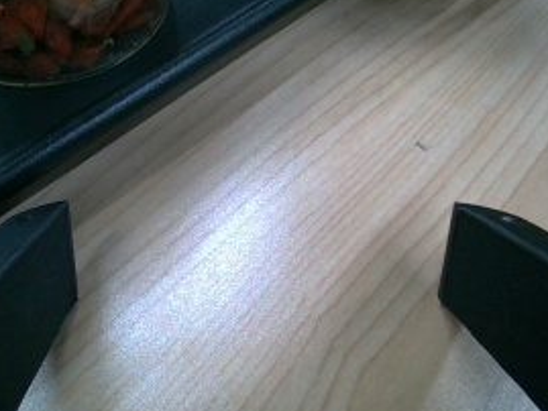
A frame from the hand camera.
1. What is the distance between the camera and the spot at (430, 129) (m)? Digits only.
0.128
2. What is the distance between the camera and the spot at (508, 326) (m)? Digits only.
0.076
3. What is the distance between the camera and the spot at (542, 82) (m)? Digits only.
0.141
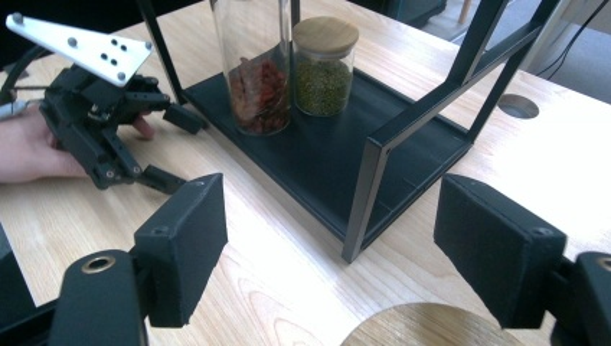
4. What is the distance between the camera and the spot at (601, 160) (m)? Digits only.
0.337
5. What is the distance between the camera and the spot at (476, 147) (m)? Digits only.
0.350
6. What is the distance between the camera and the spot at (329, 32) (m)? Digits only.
0.313
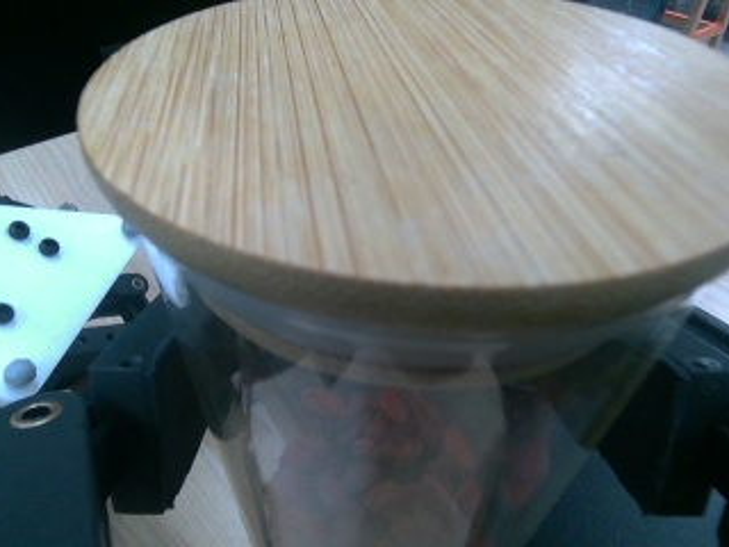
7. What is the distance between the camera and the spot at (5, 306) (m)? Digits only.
0.103
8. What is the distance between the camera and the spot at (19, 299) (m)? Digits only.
0.106
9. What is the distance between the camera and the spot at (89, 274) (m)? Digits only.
0.118
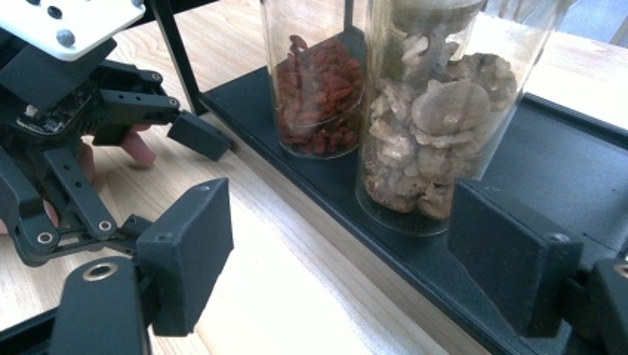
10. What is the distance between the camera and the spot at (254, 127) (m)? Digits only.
0.247
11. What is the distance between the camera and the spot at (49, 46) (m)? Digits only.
0.112
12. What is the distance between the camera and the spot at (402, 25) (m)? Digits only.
0.111
